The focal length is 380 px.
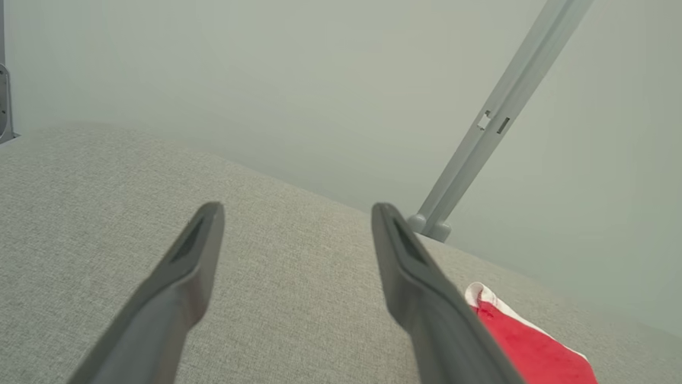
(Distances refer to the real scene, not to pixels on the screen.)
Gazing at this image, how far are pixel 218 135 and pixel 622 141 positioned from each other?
0.785 meters

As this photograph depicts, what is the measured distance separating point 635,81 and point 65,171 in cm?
89.1

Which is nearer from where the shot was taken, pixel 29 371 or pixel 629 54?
pixel 29 371

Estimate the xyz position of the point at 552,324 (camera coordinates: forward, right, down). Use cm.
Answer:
(44.1, 23.2, 14.7)

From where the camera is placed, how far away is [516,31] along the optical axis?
0.672 m

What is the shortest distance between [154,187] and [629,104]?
2.681ft

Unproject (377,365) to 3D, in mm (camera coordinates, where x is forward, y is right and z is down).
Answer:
(286, 27, 131)

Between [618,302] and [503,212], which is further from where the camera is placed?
[618,302]

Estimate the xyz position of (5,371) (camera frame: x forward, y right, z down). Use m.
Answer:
(0.176, -0.185, 0.101)

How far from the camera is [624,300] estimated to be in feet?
3.146

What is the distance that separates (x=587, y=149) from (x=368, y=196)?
0.424 metres

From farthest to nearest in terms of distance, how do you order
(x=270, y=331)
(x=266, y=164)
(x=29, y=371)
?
1. (x=266, y=164)
2. (x=270, y=331)
3. (x=29, y=371)

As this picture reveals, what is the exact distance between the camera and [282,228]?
379 millimetres

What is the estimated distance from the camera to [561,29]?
674mm

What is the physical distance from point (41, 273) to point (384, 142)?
631 mm

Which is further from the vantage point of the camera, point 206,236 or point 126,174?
point 126,174

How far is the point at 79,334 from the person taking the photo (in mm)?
209

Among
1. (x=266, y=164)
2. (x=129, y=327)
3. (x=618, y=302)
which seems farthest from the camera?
(x=618, y=302)

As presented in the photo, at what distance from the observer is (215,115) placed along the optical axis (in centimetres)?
72.8

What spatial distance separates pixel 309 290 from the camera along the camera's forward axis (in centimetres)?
32.0

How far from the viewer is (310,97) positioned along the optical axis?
718mm

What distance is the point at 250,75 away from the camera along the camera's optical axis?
2.275 ft

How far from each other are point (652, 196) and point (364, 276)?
29.91 inches
